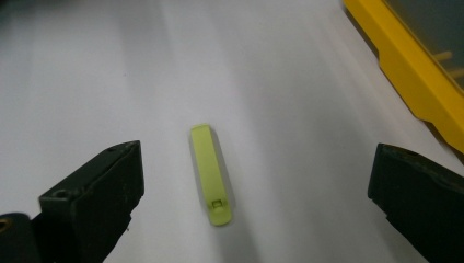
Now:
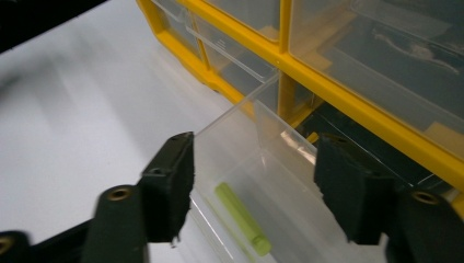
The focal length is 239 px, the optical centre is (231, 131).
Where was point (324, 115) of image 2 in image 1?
out of view
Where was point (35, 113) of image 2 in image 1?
[112, 51]
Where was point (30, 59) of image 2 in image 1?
out of view
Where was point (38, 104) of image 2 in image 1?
[119, 38]
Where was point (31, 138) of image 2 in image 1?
[97, 95]
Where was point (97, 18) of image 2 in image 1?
out of view
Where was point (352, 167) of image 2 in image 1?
on the gripper
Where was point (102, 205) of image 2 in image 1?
on the gripper
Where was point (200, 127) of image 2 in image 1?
hidden
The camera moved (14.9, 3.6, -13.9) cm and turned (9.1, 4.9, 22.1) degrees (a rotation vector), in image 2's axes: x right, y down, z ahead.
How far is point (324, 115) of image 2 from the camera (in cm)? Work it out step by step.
In image 1: out of view, so can't triangulate
Estimated depth ~ 24.3 cm
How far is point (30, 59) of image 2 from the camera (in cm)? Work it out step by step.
In image 1: out of view, so can't triangulate
Estimated depth ~ 41.4 cm
